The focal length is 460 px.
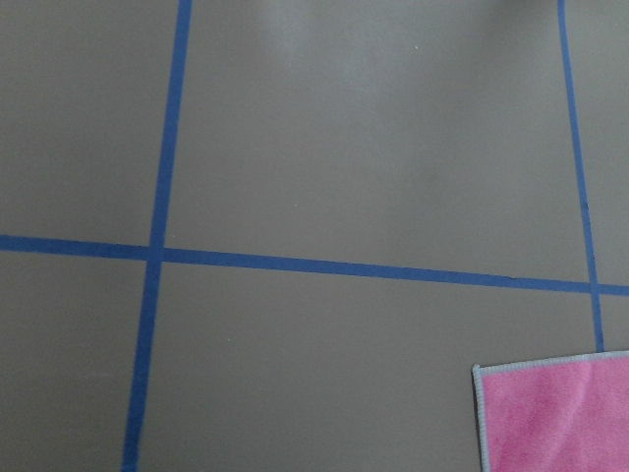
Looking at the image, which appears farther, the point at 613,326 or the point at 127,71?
the point at 613,326

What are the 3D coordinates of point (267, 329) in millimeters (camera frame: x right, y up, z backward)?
(-34, -67, -332)

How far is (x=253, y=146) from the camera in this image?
0.36 metres

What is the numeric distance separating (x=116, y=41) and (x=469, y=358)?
373 millimetres

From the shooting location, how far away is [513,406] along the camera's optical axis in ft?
1.26

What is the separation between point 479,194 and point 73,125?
336mm

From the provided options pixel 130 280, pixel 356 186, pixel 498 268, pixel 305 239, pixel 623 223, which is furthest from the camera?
pixel 623 223

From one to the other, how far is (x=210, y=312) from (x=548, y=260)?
1.032ft

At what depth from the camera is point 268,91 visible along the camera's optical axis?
1.214ft

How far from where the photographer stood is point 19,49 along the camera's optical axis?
315mm

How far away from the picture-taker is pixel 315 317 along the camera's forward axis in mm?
346

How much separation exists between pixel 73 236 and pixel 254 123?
155mm

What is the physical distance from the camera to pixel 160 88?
342 millimetres

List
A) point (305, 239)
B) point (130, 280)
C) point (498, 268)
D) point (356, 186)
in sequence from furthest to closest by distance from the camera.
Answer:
1. point (498, 268)
2. point (356, 186)
3. point (305, 239)
4. point (130, 280)

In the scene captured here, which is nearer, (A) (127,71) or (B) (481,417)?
(A) (127,71)

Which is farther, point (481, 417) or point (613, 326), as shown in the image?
point (613, 326)

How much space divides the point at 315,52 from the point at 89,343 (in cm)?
28.7

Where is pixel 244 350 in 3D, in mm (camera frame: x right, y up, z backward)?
(-50, -80, -324)

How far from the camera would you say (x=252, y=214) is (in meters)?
0.34

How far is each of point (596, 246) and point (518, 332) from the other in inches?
5.28

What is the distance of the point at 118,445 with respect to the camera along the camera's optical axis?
288mm

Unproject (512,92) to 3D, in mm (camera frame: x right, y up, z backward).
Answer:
(198, 145, -456)

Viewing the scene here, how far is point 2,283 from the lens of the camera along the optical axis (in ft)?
0.93
